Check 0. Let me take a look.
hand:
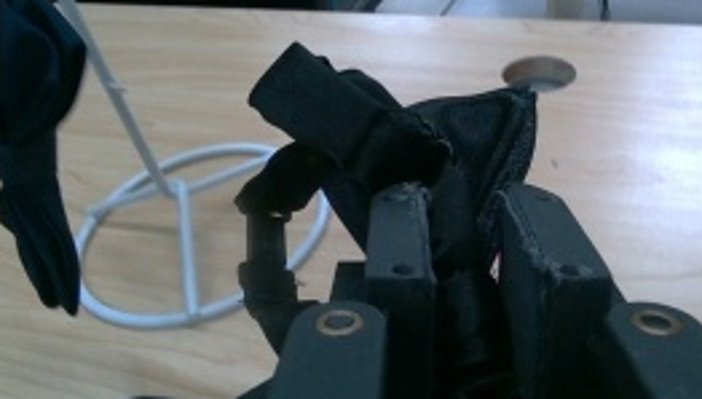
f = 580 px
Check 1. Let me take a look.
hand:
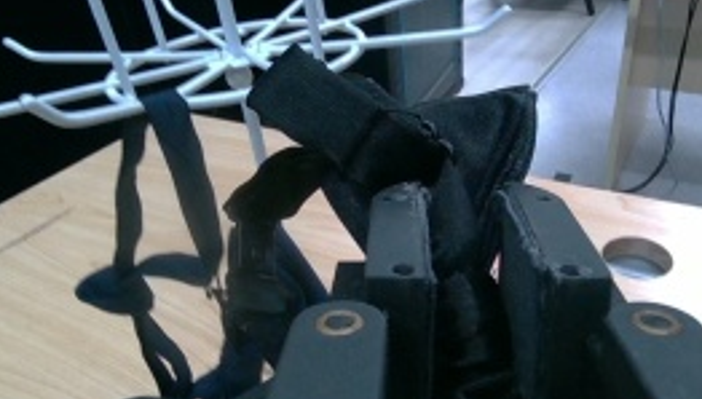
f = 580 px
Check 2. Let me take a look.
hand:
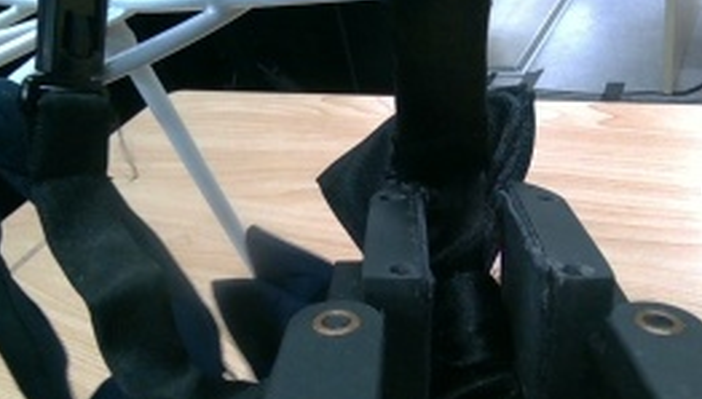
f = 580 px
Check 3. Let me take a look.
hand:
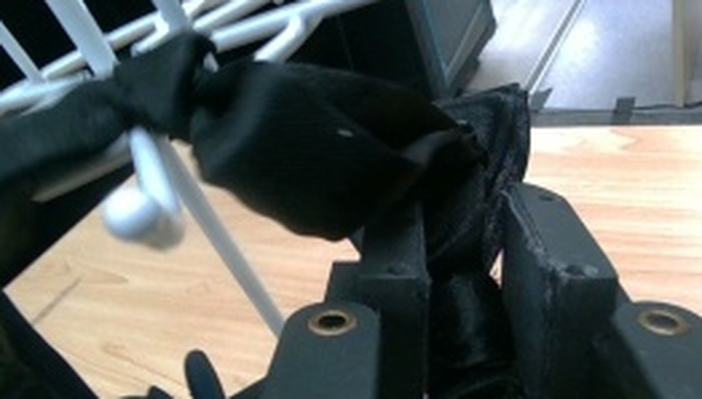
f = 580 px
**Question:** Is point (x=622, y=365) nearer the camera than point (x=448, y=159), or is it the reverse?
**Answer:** point (x=622, y=365)

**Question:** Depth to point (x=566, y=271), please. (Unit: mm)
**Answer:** 72 mm

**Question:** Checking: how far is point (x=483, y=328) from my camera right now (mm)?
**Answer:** 88 mm

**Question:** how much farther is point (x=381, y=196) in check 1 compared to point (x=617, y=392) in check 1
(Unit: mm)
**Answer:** 37 mm

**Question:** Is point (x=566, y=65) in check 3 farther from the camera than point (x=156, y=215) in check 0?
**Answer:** yes

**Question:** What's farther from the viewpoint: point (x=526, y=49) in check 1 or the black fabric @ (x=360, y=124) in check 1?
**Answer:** point (x=526, y=49) in check 1

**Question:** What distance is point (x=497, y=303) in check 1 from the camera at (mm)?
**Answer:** 92 mm

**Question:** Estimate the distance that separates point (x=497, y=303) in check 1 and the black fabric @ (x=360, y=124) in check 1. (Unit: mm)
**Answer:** 41 mm

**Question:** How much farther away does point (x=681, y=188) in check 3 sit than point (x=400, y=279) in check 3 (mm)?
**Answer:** 245 mm

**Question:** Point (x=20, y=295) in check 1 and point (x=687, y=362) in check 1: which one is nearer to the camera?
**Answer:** point (x=687, y=362) in check 1

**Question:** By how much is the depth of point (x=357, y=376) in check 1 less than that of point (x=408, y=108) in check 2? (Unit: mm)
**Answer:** 32 mm

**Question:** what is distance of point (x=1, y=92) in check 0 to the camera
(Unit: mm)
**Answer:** 177 mm

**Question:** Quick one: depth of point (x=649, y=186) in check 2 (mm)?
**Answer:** 321 mm

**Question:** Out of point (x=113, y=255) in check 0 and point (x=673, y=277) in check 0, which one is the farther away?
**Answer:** point (x=113, y=255) in check 0

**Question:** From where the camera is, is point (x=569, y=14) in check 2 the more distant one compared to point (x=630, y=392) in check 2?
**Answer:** yes

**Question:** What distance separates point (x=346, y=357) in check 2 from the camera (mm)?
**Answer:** 65 mm

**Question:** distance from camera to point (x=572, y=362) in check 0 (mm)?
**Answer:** 73 mm

